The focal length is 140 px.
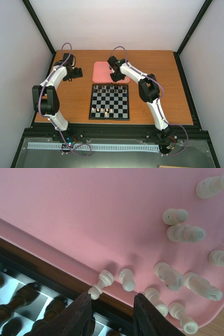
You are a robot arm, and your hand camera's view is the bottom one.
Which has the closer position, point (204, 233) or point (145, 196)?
point (204, 233)

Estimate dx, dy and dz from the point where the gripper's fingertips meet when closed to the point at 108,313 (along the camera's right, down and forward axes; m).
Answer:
(-0.005, 0.029, 0.044)

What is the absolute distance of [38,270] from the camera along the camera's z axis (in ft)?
0.461

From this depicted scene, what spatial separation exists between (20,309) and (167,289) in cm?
15.2

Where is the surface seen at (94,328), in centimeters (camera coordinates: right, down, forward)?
(-1.8, 7.9, 13.9)

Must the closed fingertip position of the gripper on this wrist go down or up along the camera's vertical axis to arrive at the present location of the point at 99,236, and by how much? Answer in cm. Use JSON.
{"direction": "up", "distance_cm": 4.9}

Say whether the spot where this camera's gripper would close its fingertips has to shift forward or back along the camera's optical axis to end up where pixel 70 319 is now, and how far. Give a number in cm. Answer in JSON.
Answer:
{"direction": "back", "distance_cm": 3.7}

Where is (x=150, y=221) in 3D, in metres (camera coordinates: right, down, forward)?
(0.038, -0.030, 0.135)

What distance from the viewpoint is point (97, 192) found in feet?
0.426

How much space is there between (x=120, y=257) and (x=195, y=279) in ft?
0.249

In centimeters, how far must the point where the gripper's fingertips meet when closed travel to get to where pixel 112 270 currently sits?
5.1

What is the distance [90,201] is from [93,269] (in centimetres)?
6.8

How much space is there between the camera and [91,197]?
13.0 cm

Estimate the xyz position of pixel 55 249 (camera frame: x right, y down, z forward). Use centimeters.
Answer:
(-5.7, -0.2, 13.9)

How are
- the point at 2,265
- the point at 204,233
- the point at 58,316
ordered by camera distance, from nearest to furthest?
the point at 58,316
the point at 204,233
the point at 2,265

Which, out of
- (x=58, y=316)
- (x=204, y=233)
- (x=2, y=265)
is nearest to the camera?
(x=58, y=316)

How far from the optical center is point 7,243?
0.453ft

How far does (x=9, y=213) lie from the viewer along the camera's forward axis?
0.132 meters

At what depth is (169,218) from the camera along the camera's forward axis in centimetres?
12.5

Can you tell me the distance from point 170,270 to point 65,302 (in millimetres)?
103

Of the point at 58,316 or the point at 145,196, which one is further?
the point at 145,196

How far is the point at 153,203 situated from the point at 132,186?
2.5 cm

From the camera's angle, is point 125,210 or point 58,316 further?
point 125,210

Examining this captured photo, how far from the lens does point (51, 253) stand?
136mm

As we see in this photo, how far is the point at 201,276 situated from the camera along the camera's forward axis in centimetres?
14.6

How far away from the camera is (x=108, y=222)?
5.31 inches
